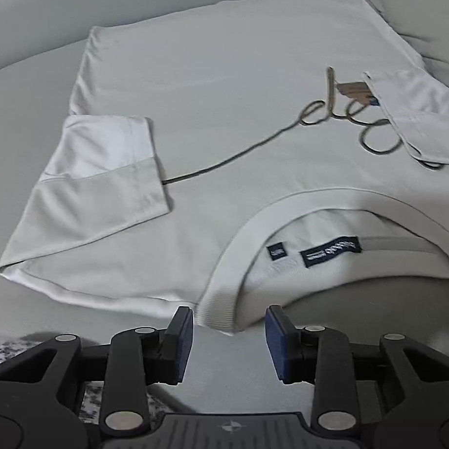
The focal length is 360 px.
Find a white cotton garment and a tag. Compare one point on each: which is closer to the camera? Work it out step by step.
White cotton garment: at (174, 94), depth ≈ 36.8 cm
Tag: at (329, 250), depth ≈ 21.5 cm
Depths: 21.5 < 36.8
Closer: tag
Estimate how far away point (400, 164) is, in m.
0.259
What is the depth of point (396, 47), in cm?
40.0
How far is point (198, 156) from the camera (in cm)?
29.3
